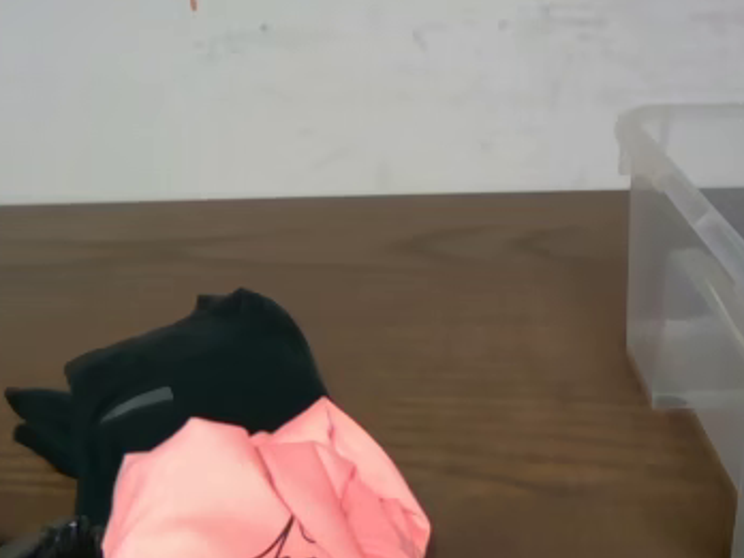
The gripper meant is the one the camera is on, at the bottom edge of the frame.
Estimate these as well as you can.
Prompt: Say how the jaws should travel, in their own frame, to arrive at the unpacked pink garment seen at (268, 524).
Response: left by 50 millimeters, down by 97 millimeters, forward by 106 millimeters

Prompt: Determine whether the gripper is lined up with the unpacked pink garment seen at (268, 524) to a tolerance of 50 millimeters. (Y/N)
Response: N

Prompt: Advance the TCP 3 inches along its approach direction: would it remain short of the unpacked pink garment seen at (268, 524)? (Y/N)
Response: Y

